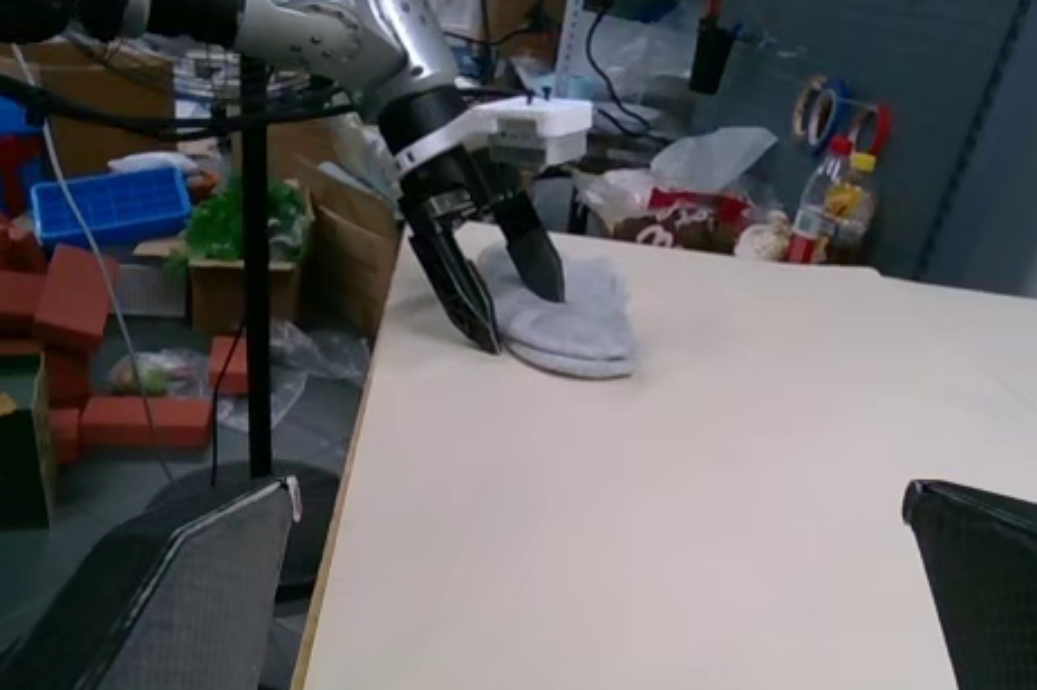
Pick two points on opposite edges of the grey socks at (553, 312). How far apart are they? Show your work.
Actual size ≈ 7.8 cm
Edge pixels: (496, 307), (629, 319)
Apparent size = sqrt((629 - 496)^2 + (319 - 307)^2) = 134 px
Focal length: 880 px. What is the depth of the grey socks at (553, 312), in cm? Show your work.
Depth = focal length * actual size / apparent size = 880 * 7.8 / 134 = 51.2 cm
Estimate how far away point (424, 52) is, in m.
0.440
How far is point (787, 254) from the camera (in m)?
1.229
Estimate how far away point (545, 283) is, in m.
0.498
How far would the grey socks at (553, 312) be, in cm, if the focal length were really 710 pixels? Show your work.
Depth = focal length * actual size / apparent size = 710 * 7.8 / 134 = 41.3 cm
